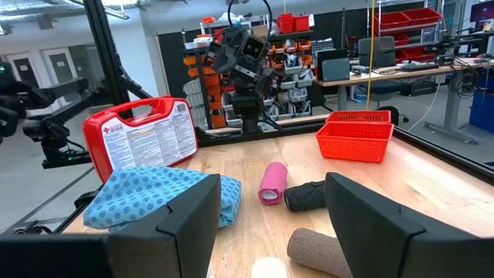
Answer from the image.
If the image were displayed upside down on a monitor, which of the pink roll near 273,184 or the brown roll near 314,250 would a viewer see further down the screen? The pink roll
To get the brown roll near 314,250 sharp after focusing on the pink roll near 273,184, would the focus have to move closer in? Yes
